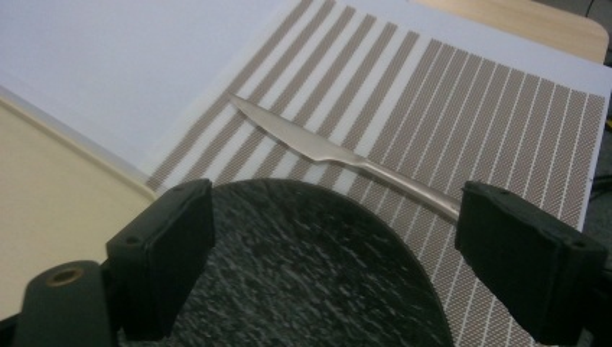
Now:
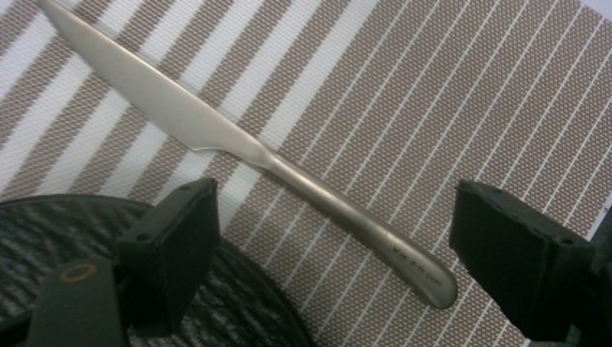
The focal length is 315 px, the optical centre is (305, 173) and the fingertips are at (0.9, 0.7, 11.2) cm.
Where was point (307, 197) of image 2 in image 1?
[388, 184]
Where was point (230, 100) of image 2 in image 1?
[335, 133]
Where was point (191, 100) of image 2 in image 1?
[312, 135]
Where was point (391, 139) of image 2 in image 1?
[434, 145]
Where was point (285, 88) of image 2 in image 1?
[365, 124]
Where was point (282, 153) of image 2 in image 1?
[370, 158]
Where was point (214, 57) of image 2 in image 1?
[323, 113]
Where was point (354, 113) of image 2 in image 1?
[408, 133]
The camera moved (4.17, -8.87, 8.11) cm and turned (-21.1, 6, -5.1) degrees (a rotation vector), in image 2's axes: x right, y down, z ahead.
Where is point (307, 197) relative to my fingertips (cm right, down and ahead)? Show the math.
Match in image 1: (388, 184)
Lens distortion: small
With the camera's turn undone = (388, 184) rotated by (21.1, -6, 5.1) degrees = (361, 71)
Parallax in y = 71 - 197 = -126 px
Pixels from centre = 71 - 173 = -102 px
Depth = (focal length * move down - pixels from centre * move ahead) / parallax = (315 * (-8.87) - (-102) * 8.11) / (-126) = (-2794.05 - (-827.22)) / (-126) = -1966.83 / (-126) = 15.6 cm
Right of the camera = (x - centre x) * depth / focal length = (307 - 305) * 15.6 / 315 = 0.1 cm
Down from the camera = (y - centre y) * depth / focal length = (197 - 173) * 15.6 / 315 = 1.2 cm
From the fingertips = (right, down, depth) - fingertips = (0.1, 1.2, 15.6) - (0.9, 0.7, 11.2) = (-0.8, 0.5, 4.4) cm
If I closed now, would that point be between the fingertips? no
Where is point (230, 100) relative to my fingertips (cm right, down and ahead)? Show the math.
Match in image 1: (335, 133)
Lens distortion: small
With the camera's turn undone = (335, 133) rotated by (21.1, -6, 5.1) degrees = (313, 6)
Parallax in y = 6 - 100 = -94 px
Pixels from centre = 6 - 173 = -167 px
Depth = (focal length * move down - pixels from centre * move ahead) / parallax = (315 * (-8.87) - (-167) * 8.11) / (-94) = (-2794.05 - (-1354.37)) / (-94) = -1439.68 / (-94) = 15.3 cm
Right of the camera = (x - centre x) * depth / focal length = (230 - 305) * 15.3 / 315 = -3.6 cm
Down from the camera = (y - centre y) * depth / focal length = (100 - 173) * 15.3 / 315 = -3.5 cm
From the fingertips = (right, down, depth) - fingertips = (-3.6, -3.5, 15.3) - (0.9, 0.7, 11.2) = (-4.5, -4.2, 4.1) cm
If I closed now, would that point be between the fingertips? no
